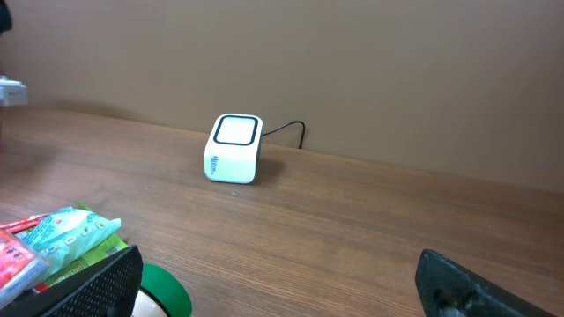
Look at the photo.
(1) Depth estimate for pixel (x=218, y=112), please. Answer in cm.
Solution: about 67.3 cm
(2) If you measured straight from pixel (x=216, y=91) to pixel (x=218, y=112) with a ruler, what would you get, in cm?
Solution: about 5.0 cm
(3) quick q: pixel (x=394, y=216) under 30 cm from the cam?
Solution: no
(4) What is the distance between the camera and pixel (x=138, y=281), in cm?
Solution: about 9.3 cm
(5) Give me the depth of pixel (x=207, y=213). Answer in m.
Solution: about 0.418 m
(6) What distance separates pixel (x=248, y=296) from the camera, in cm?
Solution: about 29.7 cm
